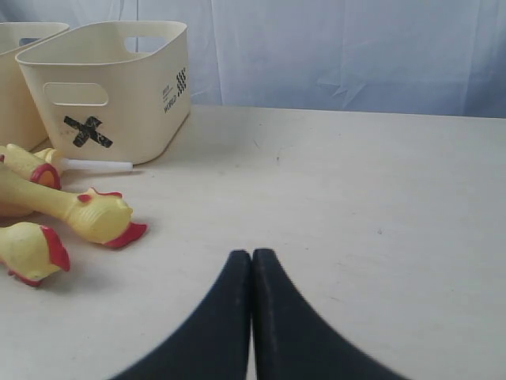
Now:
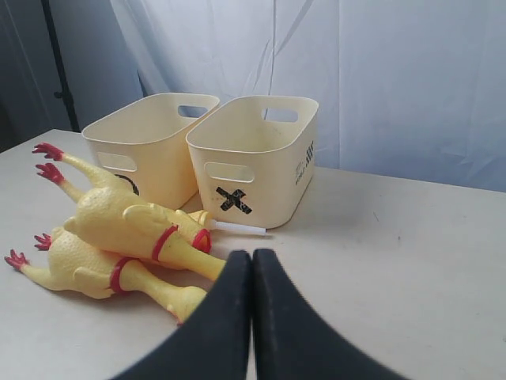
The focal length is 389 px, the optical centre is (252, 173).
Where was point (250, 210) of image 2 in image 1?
[110, 142]
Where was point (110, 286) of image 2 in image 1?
out of view
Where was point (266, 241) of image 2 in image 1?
[135, 177]
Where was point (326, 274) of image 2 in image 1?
[202, 200]
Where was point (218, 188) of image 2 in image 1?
[66, 118]
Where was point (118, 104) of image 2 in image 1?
out of view
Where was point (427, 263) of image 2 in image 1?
[306, 177]
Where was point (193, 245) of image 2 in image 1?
[29, 180]
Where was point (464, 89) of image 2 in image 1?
[335, 13]
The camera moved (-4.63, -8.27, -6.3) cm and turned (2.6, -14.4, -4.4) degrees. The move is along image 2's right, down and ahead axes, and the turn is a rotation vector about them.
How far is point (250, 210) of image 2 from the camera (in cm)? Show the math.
Same point in image 1: (110, 142)
Lens distortion: small
With the camera's turn undone = (110, 142) rotated by (-2.6, 14.4, 4.4) degrees = (216, 154)
Disparity in y = 154 - 210 = -56 px
Pixels from centre = 154 - 173 = -19 px
Depth = (focal length * move down - pixels from centre * move ahead) / disparity = (389 * (-8.27) - (-19) * (-6.3)) / (-56) = (-3217.03 - 119.7) / (-56) = -3336.73 / (-56) = 59.6 cm
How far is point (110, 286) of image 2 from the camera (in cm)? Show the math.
Same point in image 1: out of view, so can't triangulate
Depth ~ 49.0 cm
